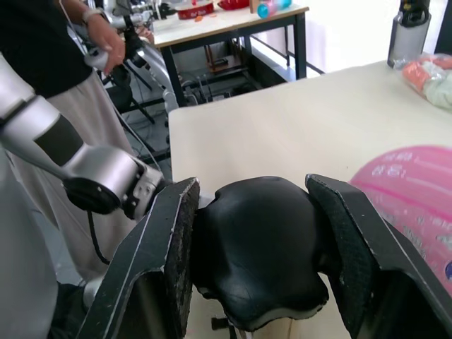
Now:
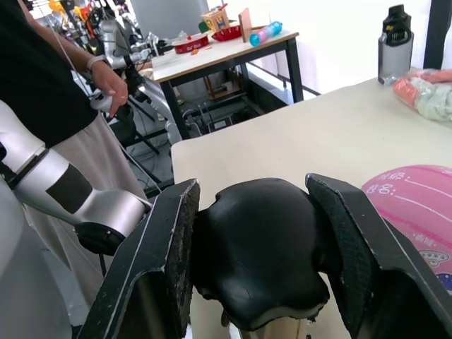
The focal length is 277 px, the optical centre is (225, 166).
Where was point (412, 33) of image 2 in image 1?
[429, 14]
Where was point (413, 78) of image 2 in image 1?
[425, 61]
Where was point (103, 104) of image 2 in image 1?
[98, 60]
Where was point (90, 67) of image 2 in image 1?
[86, 20]
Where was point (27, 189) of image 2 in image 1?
[13, 136]
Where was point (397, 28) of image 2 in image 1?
[415, 7]
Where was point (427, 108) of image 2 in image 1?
[436, 94]
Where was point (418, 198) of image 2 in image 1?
[426, 178]
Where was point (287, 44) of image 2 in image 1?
[295, 18]
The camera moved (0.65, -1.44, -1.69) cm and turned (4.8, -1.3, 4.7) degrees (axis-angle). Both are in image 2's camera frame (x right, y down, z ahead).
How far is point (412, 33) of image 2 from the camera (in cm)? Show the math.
Same point in image 1: (429, 14)
Lens distortion: too large to triangulate
Estimated depth ≈ 73.4 cm
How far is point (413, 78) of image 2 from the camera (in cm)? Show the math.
Same point in image 1: (425, 61)
Lens distortion: too large to triangulate
Estimated depth ≈ 67.5 cm
